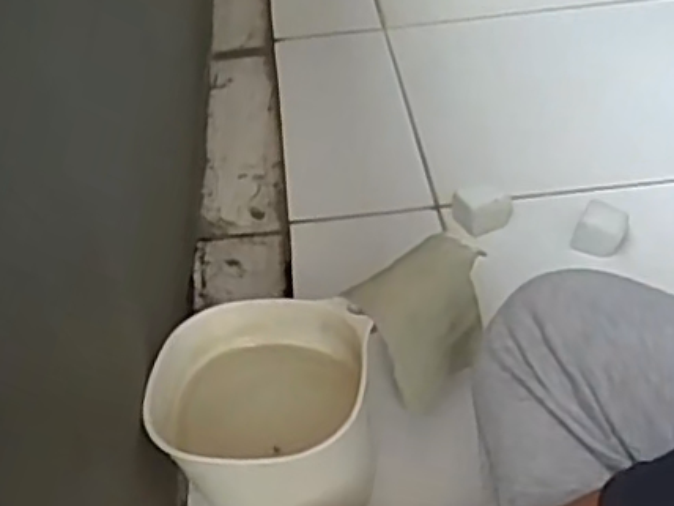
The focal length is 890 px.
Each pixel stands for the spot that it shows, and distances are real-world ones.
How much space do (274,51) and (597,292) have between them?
28.59 inches

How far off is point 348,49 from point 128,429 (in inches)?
27.14

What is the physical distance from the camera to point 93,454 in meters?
0.558

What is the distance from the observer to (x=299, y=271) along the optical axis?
0.908 metres

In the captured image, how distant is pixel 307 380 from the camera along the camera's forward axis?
0.660 meters

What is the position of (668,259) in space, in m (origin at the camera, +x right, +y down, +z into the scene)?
(0.314, 0.006, 0.872)

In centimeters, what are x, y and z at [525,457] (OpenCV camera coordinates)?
(9.7, 10.6, 47.3)

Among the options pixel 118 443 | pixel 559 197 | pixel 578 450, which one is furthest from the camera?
pixel 559 197

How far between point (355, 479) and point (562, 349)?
167 millimetres

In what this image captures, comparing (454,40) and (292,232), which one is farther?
(454,40)

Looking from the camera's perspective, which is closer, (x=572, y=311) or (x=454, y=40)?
(x=572, y=311)

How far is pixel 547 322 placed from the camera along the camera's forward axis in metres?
0.506

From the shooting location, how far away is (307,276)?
911mm

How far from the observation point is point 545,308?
515mm

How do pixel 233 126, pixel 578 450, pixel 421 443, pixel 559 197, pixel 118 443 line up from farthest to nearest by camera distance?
pixel 233 126, pixel 559 197, pixel 421 443, pixel 118 443, pixel 578 450

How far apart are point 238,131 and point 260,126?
0.026 metres

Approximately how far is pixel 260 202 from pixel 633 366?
522mm

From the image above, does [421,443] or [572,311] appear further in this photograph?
[421,443]

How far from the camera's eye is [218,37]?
120.0cm

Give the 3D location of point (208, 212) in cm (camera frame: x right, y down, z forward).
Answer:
(-13.4, -4.3, 91.7)

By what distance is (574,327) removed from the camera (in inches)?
19.44

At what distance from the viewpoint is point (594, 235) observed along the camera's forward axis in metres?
0.803

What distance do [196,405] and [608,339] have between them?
291mm
